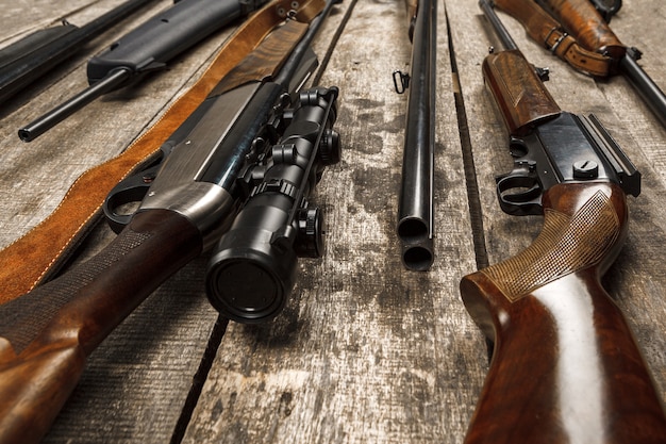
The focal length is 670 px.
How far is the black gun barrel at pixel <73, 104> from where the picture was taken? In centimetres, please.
79.3 cm
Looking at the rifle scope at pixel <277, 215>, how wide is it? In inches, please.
2.4 in
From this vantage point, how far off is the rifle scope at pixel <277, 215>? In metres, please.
0.496 m
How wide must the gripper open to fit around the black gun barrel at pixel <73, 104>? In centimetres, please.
1.6 cm
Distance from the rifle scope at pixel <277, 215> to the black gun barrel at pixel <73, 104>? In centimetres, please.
41.9 cm
